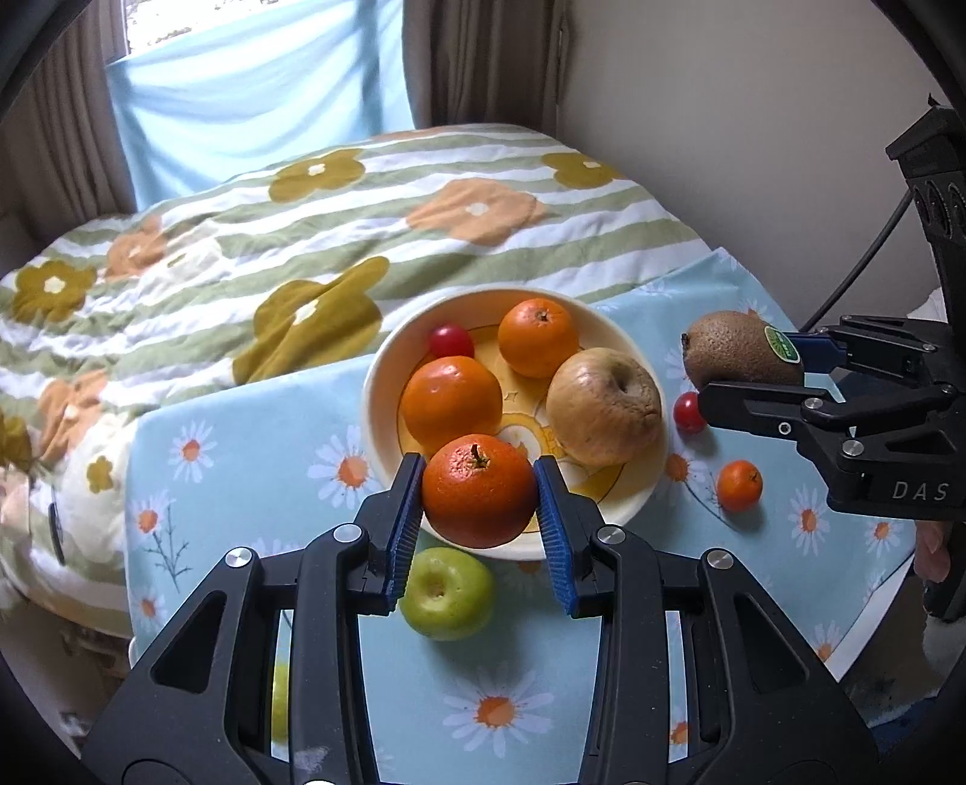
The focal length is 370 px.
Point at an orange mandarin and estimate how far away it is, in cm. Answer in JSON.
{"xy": [477, 490], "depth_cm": 9.9}
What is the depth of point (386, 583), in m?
0.07
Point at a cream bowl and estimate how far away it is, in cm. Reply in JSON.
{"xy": [387, 375], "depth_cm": 24.7}
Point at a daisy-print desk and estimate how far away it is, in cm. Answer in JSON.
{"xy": [254, 435], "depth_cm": 24.1}
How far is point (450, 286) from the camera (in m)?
0.60
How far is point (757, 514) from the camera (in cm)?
21.6
